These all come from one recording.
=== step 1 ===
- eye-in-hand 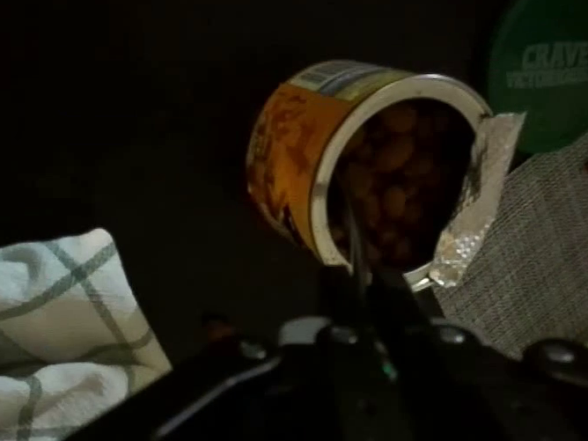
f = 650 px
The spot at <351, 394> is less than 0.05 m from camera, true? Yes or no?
no

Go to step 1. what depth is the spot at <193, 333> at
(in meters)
0.294 m

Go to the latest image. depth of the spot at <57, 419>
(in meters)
0.222 m

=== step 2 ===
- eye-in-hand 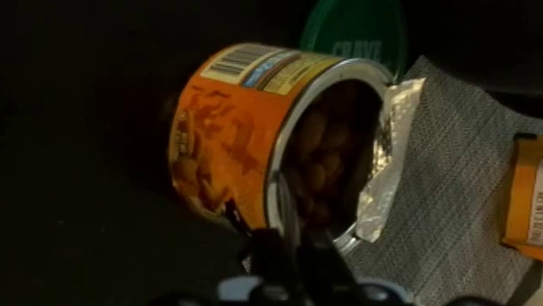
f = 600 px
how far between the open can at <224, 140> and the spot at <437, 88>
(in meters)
0.233 m

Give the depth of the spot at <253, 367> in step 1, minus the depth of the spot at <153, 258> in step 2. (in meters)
-0.154 m

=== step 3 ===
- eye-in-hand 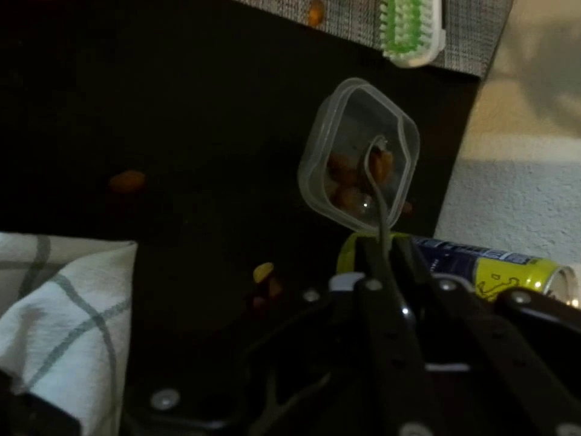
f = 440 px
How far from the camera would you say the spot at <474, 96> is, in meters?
0.423 m

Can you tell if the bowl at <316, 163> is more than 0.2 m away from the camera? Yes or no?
yes

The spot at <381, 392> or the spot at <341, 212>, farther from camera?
the spot at <341, 212>

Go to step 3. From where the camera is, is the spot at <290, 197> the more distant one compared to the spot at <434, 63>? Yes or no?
no

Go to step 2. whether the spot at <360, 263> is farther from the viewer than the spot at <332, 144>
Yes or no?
yes

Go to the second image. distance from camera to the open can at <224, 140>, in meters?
0.214 m

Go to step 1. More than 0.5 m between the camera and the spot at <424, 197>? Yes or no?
no

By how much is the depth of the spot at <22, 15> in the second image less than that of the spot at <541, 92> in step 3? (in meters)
0.180 m

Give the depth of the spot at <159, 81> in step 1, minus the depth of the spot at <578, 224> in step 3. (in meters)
-0.074 m

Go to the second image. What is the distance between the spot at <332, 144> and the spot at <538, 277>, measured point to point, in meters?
0.526 m

